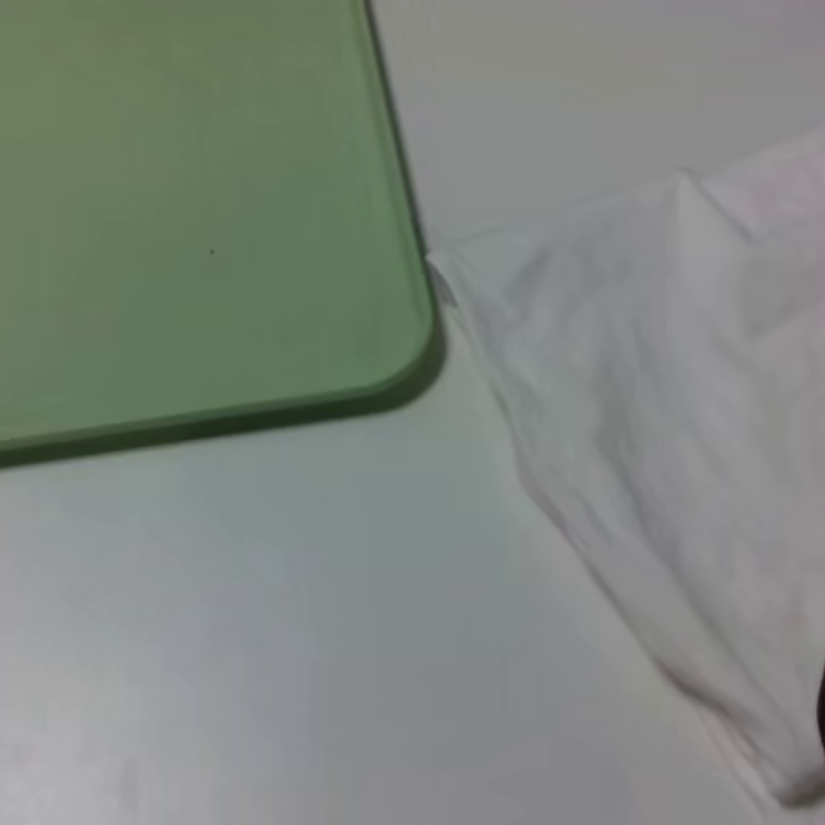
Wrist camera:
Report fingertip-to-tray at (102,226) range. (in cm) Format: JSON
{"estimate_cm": 35.6}
